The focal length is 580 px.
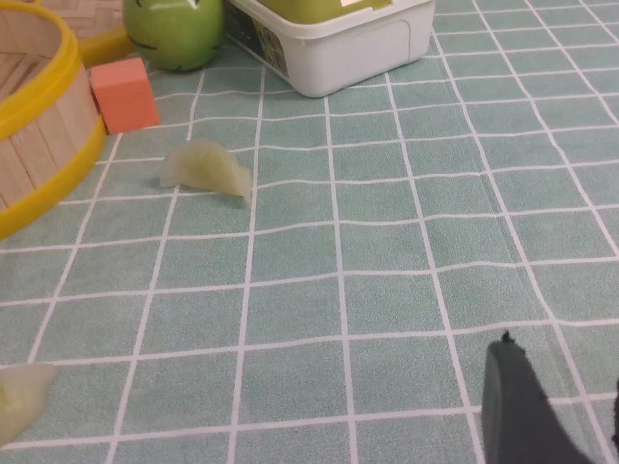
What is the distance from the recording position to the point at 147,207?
0.352 m

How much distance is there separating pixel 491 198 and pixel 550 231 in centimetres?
3.9

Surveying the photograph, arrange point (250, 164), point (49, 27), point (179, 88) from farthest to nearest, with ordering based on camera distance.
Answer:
point (179, 88), point (49, 27), point (250, 164)

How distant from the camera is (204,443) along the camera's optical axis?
23.6 centimetres

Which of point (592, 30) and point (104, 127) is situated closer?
point (104, 127)

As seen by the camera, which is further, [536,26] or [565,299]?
[536,26]

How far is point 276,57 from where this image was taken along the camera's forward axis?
17.19 inches

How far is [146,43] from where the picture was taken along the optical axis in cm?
44.2

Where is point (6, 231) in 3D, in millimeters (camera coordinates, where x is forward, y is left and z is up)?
(341, 170, 0)

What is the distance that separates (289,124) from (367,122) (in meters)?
0.054

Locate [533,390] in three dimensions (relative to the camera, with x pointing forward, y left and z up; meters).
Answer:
(0.091, -0.035, -0.025)

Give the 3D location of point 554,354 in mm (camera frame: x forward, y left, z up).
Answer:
(251, -107, -54)

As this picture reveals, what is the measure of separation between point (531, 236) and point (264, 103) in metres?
0.217

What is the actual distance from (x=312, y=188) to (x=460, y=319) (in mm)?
127

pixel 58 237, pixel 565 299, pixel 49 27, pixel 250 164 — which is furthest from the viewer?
pixel 49 27

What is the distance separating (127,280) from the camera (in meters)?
0.308

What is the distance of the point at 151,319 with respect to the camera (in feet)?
0.943

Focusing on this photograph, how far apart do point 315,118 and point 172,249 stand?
0.147 meters

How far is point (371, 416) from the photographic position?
0.237 m

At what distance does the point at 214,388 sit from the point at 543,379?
5.53 inches

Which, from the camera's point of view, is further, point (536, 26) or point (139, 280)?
point (536, 26)

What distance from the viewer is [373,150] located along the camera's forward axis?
377 mm

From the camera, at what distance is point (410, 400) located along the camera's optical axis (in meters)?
0.241
